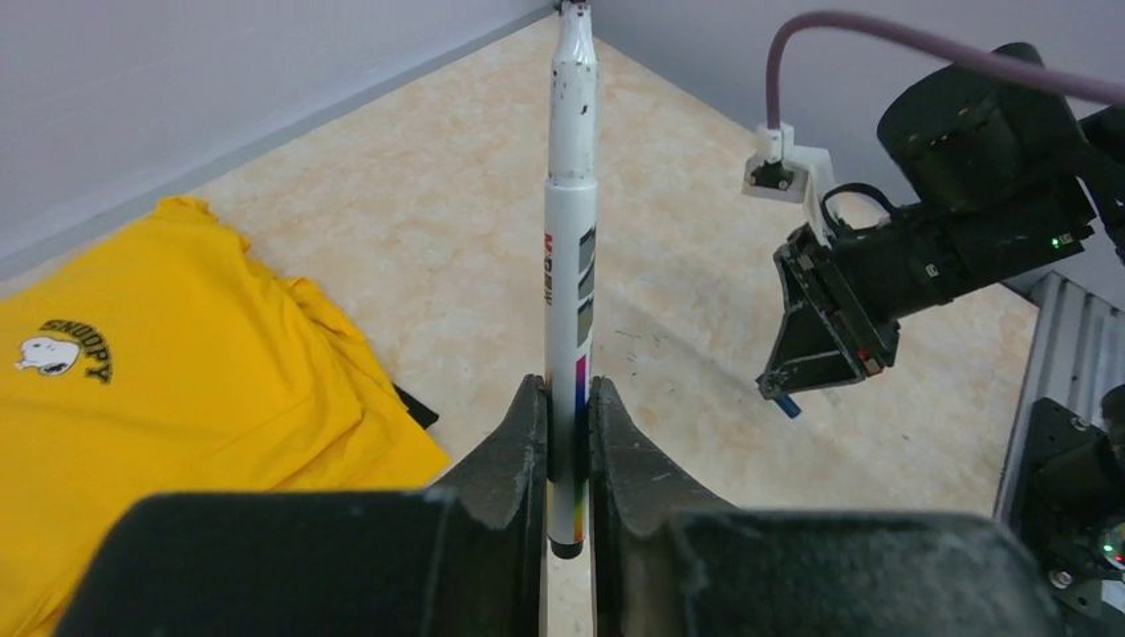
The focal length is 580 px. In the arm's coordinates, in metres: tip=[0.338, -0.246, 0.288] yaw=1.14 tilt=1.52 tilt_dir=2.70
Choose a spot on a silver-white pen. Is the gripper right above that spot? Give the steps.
Silver-white pen: at (571, 227)
Going straight down, the gripper lands at: (571, 393)
Error right in the picture ≈ -0.009 m
Error up in the picture ≈ 0.003 m
Picture right, in the arm's axes = (cos(yaw), sin(yaw)) = (cos(1.14), sin(1.14)) = (0.418, 0.909)
Picture up, in the arm's axes = (-sin(yaw), cos(yaw)) = (-0.909, 0.418)
Move = error right * picture right + error up * picture up = -0.009 * (0.418, 0.909) + 0.003 * (-0.909, 0.418) = (-0.006, -0.007) m
New position = tip + move = (0.338, -0.246) + (-0.006, -0.007) = (0.332, -0.253) m
Length of the move = sqrt((-0.006)^2 + (-0.007)^2) = 0.009 m
Lined up (within 0.02 m)? 0.009 < 0.02, so yes
